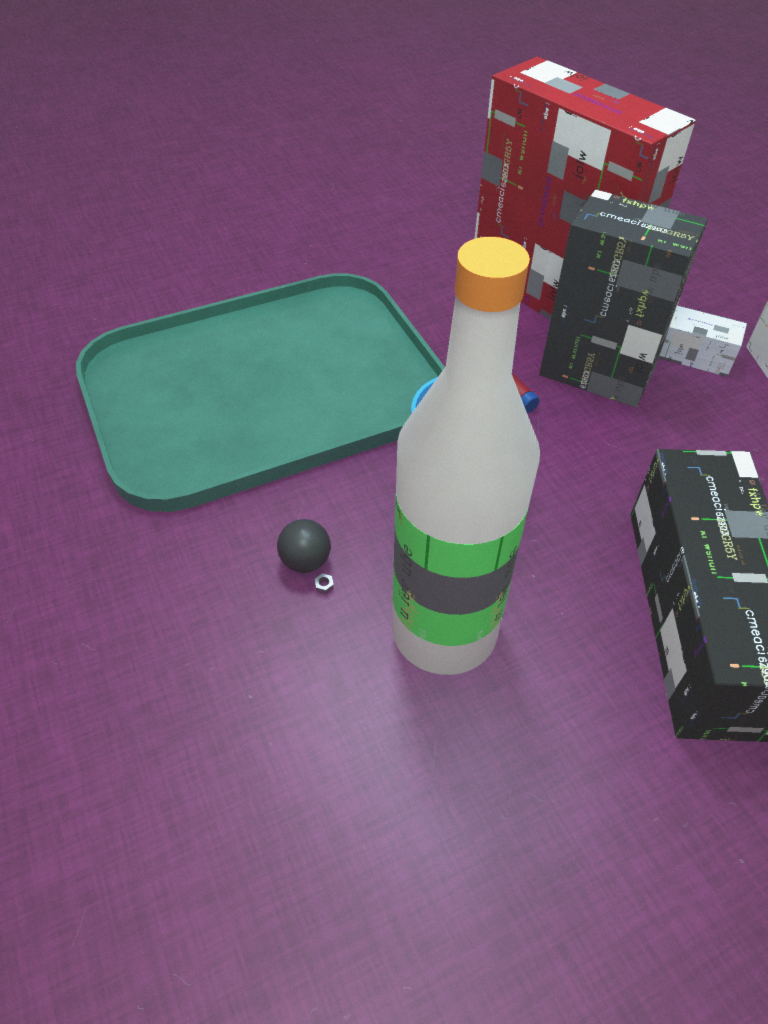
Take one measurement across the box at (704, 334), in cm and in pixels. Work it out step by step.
True span ≈ 5.0 cm
Endpoints: (695, 367), (710, 314)
Span in the image = √((710 − 695)² + (367 − 314)²) = 55 px
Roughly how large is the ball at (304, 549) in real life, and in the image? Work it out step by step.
True span ≈ 3.9 cm
Endpoints: (304, 519), (304, 572)
Span in the image = 572 − 519 = 53 px
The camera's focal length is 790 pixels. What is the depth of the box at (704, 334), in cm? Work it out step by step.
Distance = focal length × true span ÷ span in the image = 790 × 5.0 ÷ 55 = 71.8 cm
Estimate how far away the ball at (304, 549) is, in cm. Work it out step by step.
Distance = focal length × true span ÷ span in the image = 790 × 3.9 ÷ 53 = 58.1 cm
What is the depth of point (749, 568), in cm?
50.3
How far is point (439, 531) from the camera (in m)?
0.420
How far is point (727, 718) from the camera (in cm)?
48.6
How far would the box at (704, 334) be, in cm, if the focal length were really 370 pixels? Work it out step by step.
Distance = focal length × true span ÷ span in the image = 370 × 5.0 ÷ 55 = 33.6 cm
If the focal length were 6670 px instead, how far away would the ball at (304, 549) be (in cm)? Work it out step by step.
Distance = focal length × true span ÷ span in the image = 6670 × 3.9 ÷ 53 = 490.8 cm
